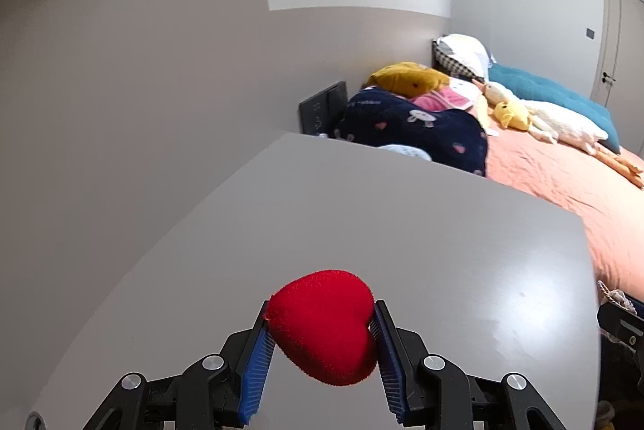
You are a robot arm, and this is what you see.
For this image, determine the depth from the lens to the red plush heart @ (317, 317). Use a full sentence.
Along the camera's viewing axis, the red plush heart @ (317, 317) is 9.6 centimeters out.
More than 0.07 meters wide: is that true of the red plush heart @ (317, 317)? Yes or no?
no
